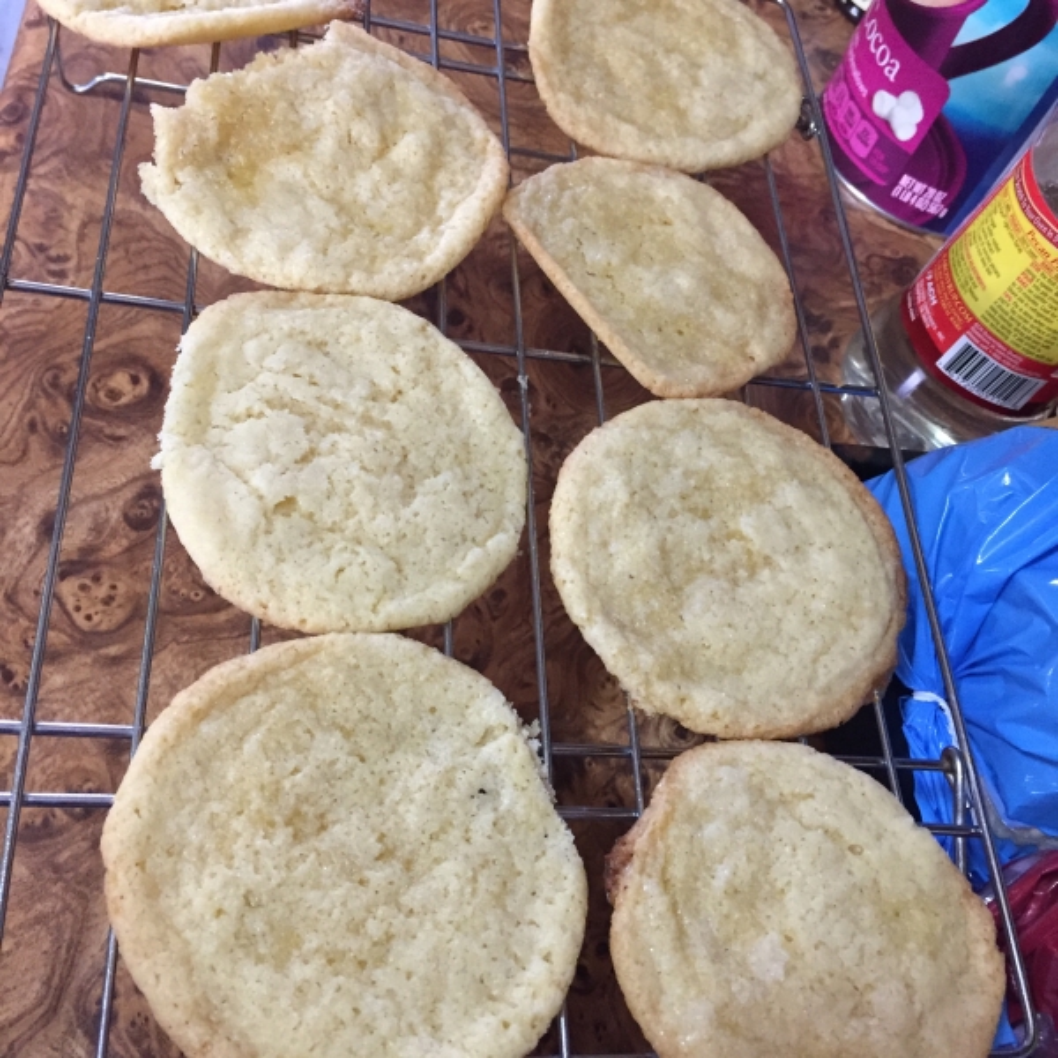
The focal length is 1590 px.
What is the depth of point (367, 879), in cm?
30.6
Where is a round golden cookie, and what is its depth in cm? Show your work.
Position in the image: (339, 464)
Opposite edges: (177, 362), (505, 566)
Size in pixels = sqrt((505 - 177)^2 + (566 - 362)^2) = 386 px
Physical size: about 8.3 cm
Depth = focal length * physical size / size in pixels = 1590 * 8.3 / 386 = 34.2 cm
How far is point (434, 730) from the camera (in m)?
0.324
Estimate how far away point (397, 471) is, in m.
0.345
